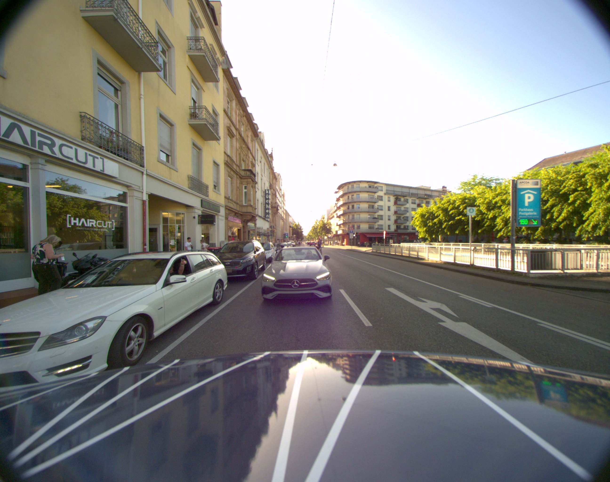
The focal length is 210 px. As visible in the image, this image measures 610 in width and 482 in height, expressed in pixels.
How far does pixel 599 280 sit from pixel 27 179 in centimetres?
1842

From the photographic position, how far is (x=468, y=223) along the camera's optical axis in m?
26.0

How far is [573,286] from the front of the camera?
23.5ft

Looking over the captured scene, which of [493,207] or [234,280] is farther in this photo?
[493,207]

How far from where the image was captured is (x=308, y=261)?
25.1 feet

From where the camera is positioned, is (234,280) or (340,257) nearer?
(234,280)

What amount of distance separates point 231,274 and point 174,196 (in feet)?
20.1

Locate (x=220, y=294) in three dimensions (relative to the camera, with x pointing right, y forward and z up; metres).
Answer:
(-2.27, 5.69, -1.34)

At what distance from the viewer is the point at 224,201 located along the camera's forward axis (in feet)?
59.0

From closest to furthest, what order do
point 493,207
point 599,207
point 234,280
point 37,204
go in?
point 37,204, point 234,280, point 599,207, point 493,207

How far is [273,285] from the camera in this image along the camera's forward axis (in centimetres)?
503

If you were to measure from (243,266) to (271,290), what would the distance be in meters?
3.65

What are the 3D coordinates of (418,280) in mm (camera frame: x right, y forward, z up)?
(4693, 8943, -1547)

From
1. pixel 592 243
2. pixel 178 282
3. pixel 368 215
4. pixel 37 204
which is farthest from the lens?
pixel 368 215

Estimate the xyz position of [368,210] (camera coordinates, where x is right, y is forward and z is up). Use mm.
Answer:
(16983, 58662, 9107)

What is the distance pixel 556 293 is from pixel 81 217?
1889cm

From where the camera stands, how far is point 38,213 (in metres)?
5.42

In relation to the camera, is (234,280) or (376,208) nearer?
(234,280)

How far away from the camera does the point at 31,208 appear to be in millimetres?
5368

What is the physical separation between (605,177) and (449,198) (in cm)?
1447

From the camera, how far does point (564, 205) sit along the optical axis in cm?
1601

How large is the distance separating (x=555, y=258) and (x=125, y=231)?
55.0ft

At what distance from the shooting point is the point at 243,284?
866cm
